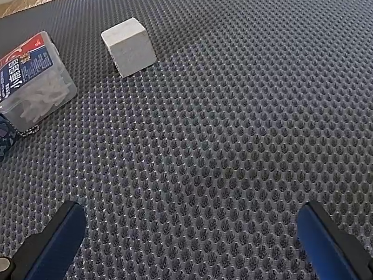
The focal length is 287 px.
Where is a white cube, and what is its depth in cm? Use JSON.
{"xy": [129, 52], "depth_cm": 21.8}
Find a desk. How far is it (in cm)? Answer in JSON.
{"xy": [239, 112], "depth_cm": 18.5}
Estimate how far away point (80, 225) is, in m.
0.100
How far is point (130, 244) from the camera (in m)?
0.140
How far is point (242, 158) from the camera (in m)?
0.166
